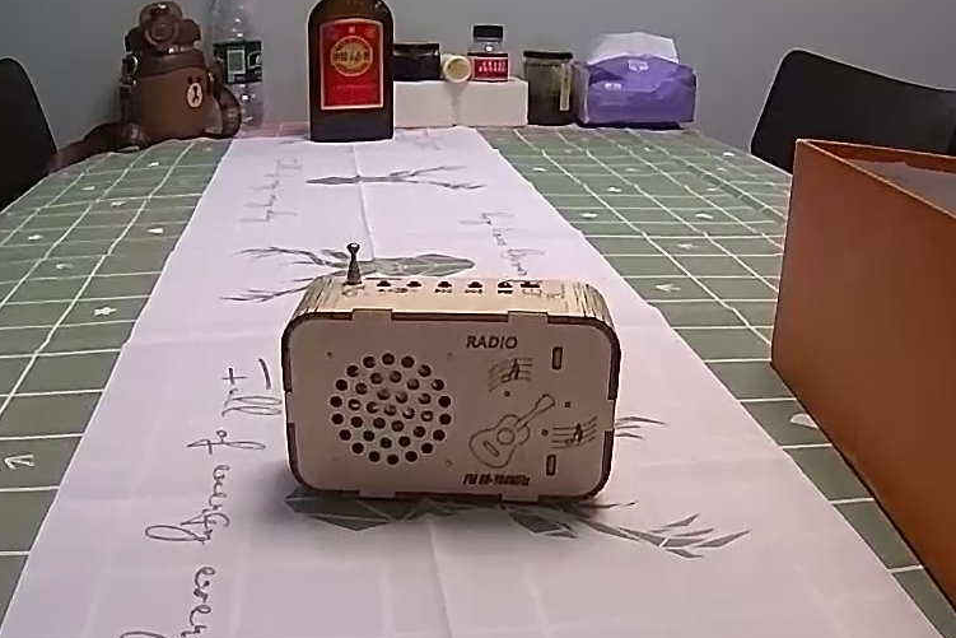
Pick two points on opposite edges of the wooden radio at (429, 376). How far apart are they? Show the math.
Actual size: about 11.6 cm
Opposite edges: (280, 367), (618, 389)
Apparent size = sqrt((618 - 280)^2 + (389 - 367)^2) = 339 px
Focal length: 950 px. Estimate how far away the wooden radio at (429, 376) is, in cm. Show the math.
Distance = focal length * actual size / apparent size = 950 * 11.6 / 339 = 32.5 cm
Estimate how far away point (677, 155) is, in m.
1.002
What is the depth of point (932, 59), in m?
1.265
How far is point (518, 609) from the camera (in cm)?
29.1
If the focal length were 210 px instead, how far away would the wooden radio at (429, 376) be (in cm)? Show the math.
Distance = focal length * actual size / apparent size = 210 * 11.6 / 339 = 7.2 cm
